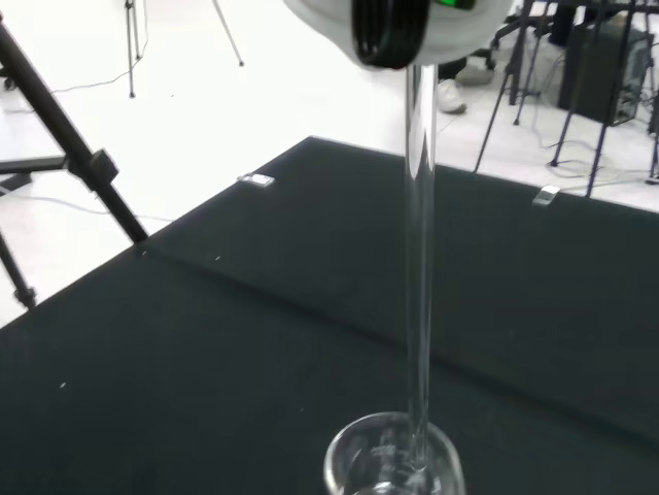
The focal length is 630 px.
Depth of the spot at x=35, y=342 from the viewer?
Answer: Its depth is about 55.7 centimetres.
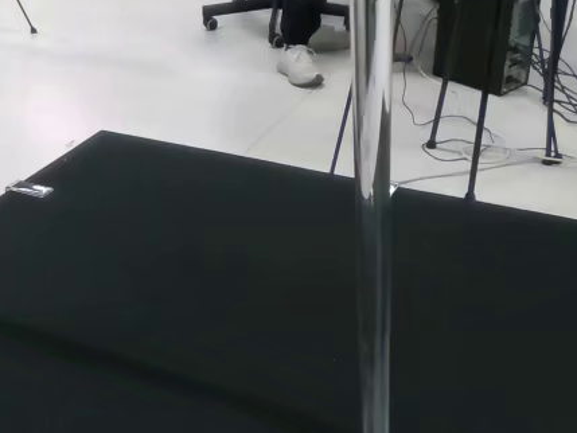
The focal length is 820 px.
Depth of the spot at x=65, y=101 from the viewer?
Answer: Its depth is about 296.7 centimetres.
